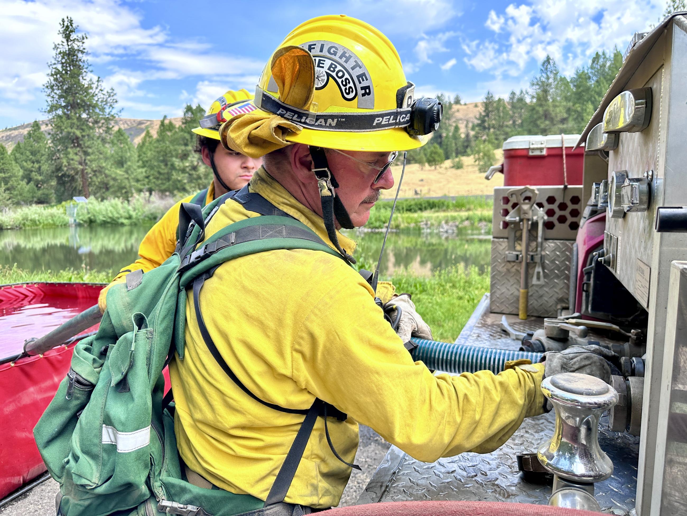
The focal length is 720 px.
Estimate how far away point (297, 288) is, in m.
1.12
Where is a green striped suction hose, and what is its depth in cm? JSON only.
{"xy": [465, 356], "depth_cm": 145.9}
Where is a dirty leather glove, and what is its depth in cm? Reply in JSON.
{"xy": [580, 361], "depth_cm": 123.5}
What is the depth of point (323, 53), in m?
1.26
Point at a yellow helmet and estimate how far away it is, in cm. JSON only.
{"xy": [345, 89], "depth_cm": 125.7}
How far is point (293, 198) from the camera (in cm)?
127.1
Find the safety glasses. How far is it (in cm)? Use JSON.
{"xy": [372, 166], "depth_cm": 130.6}
